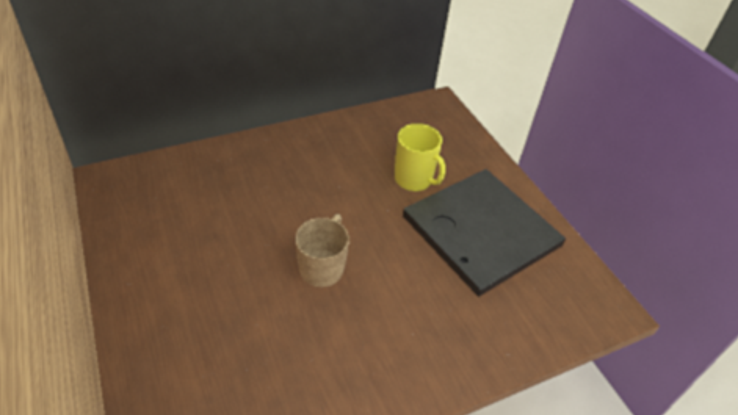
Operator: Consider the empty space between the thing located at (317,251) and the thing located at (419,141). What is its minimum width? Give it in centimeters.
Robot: 18
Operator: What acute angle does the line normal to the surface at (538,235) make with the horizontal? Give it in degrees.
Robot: 90
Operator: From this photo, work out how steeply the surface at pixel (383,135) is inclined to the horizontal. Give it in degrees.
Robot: 0
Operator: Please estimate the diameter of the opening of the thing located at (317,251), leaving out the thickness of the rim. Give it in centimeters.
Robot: 9
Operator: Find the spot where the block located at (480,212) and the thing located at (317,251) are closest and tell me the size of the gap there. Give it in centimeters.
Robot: 13
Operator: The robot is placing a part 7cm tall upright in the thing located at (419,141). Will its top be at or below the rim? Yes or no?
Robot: yes
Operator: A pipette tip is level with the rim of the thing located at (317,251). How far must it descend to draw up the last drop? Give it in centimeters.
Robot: 8
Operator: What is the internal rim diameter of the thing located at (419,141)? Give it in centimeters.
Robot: 8
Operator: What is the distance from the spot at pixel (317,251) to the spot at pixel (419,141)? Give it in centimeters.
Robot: 32
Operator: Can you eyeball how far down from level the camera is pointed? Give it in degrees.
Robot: 47
